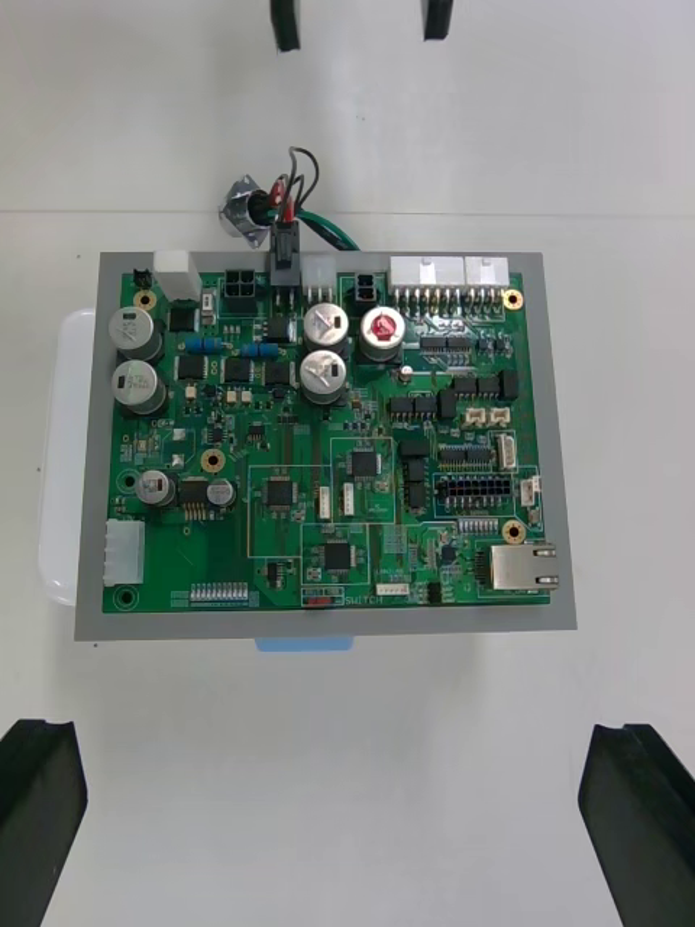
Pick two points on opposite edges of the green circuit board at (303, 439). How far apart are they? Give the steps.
True span ≈ 16.7 cm
Edge pixels: (112, 444), (535, 434)
Span in the image = √((535 - 112)² + (444 - 434)²) = 423 px
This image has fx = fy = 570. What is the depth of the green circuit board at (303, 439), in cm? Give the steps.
Distance from the camera = focal length · true span / span in the image = 570 · 16.7 / 423 = 22.5 cm
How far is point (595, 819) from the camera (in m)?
0.095
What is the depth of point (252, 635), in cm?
20.7
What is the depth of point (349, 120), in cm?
43.1
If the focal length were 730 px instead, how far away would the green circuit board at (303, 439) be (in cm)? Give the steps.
Distance from the camera = focal length · true span / span in the image = 730 · 16.7 / 423 = 28.8 cm
